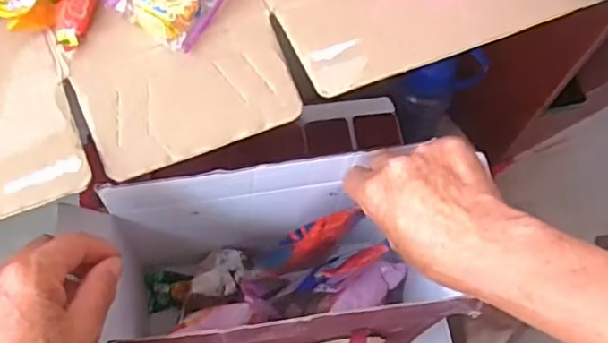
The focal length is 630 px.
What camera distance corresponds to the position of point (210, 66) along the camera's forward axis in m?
0.413

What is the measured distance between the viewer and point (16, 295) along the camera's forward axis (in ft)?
1.042

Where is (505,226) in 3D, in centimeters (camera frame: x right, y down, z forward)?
(11.3, 3.2, 37.0)

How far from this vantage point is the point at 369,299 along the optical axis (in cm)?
57.5

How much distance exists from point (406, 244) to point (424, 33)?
14.3 cm

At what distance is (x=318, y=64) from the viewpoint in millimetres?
421

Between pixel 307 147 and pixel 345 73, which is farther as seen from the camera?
pixel 307 147

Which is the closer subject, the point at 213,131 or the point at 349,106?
the point at 213,131

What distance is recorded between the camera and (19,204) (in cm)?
35.8

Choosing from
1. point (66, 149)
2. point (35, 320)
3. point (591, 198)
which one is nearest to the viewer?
point (35, 320)

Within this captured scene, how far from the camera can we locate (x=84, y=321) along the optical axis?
33.6 cm

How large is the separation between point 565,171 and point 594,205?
63 millimetres

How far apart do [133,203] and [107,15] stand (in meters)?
0.163

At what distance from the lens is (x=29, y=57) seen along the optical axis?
39.1cm

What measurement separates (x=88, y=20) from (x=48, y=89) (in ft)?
0.169

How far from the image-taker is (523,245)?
1.167 ft

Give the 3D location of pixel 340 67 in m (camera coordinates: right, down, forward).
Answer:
(0.023, -0.068, 0.422)

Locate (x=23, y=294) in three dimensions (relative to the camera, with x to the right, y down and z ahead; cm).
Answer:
(-14.8, 6.5, 31.8)

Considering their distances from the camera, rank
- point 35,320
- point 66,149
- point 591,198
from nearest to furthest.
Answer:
1. point 35,320
2. point 66,149
3. point 591,198

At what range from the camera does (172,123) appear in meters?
0.401

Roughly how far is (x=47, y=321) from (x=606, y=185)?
34.72 inches

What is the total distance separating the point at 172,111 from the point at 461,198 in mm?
188

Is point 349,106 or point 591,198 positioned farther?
point 591,198
